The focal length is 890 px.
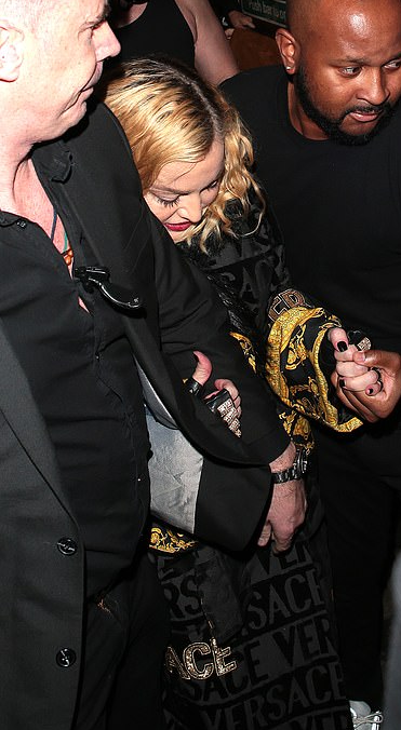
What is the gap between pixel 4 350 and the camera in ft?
4.74

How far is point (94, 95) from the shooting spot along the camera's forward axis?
2.05m

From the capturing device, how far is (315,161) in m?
2.41

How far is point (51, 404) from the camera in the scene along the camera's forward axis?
1647 millimetres

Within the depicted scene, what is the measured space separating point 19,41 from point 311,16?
1.19 meters

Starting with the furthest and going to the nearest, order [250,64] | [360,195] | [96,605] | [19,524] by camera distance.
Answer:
[250,64]
[360,195]
[96,605]
[19,524]

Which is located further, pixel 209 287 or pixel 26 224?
pixel 209 287

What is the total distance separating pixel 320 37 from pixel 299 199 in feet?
1.43

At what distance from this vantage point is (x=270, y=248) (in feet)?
7.53

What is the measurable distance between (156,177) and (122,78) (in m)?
0.27

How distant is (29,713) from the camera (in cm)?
169

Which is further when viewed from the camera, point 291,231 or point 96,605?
point 291,231

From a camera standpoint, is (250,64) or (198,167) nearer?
(198,167)

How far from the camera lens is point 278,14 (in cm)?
586

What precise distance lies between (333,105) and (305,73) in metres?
0.16

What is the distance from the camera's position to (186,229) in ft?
7.47

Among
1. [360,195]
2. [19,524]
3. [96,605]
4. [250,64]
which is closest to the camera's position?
[19,524]

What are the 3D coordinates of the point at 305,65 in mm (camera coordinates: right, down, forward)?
(289, -827, 2426)

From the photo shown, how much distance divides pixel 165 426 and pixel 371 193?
862 millimetres

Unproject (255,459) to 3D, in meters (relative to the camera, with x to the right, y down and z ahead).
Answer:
(0.13, 0.23, 2.12)

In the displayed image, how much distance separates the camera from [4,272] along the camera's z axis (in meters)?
1.54

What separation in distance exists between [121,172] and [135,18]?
5.88ft

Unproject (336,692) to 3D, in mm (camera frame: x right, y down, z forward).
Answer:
(349, 840, 2300)
